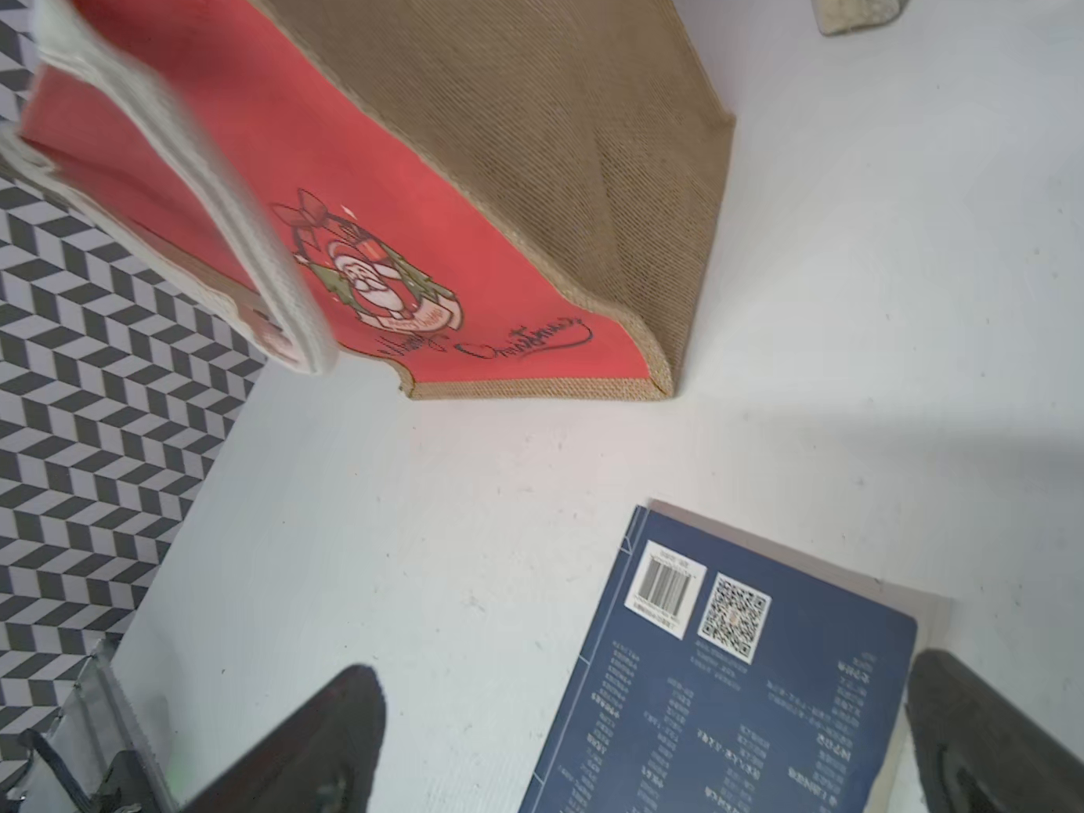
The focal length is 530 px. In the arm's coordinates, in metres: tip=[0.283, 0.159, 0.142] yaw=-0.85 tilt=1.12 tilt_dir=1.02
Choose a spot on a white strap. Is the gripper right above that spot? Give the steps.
White strap: pixel (74, 48)
Spot straight below the gripper: (782, 717)
Offset right in the image: about -0.096 m
Offset up in the image: about 0.130 m
Image right, in the arm's axes = (cos(yaw), sin(yaw)) = (cos(-0.85), sin(-0.85)) = (0.660, -0.751)
Image up, in the arm's axes = (-sin(yaw), cos(yaw)) = (0.751, 0.660)
Move = offset right * image right + offset up * image up = -0.096 * (0.660, -0.751) + 0.130 * (0.751, 0.660) = (0.034, 0.158) m
New position = tip + move = (0.283, 0.159) + (0.034, 0.158) = (0.317, 0.317) m
Length of the move = sqrt(0.034^2 + 0.158^2) = 0.162 m
Lined up (within 0.02 m)? 0.162 >= 0.02, so no
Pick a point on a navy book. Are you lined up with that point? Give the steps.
Navy book: pixel (726, 728)
Spot straight below the gripper: (782, 717)
Offset right in the image: about -0.022 m
Offset up in the image: about -0.004 m
Image right, in the arm's axes = (cos(yaw), sin(yaw)) = (cos(-0.85), sin(-0.85)) = (0.660, -0.751)
Image up, in the arm's axes = (-sin(yaw), cos(yaw)) = (0.751, 0.660)
Move = offset right * image right + offset up * image up = -0.022 * (0.660, -0.751) + (-0.004) * (0.751, 0.660) = (-0.018, 0.014) m
New position = tip + move = (0.283, 0.159) + (-0.018, 0.014) = (0.265, 0.173) m
Length of the move = sqrt((-0.018)^2 + 0.014^2) = 0.023 m
Lined up (within 0.02 m)? 0.023 >= 0.02, so no
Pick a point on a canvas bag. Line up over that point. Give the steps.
Canvas bag: pixel (387, 117)
Spot straight below the gripper: (782, 717)
Offset right in the image: about -0.043 m
Offset up in the image: about 0.133 m
Image right, in the arm's axes = (cos(yaw), sin(yaw)) = (cos(-0.85), sin(-0.85)) = (0.660, -0.751)
Image up, in the arm's axes = (-sin(yaw), cos(yaw)) = (0.751, 0.660)
Move = offset right * image right + offset up * image up = -0.043 * (0.660, -0.751) + 0.133 * (0.751, 0.660) = (0.072, 0.120) m
New position = tip + move = (0.283, 0.159) + (0.072, 0.120) = (0.355, 0.279) m
Length of the move = sqrt(0.072^2 + 0.120^2) = 0.140 m
Lined up before the move (within 0.02 m)? 0.140 >= 0.02, so no
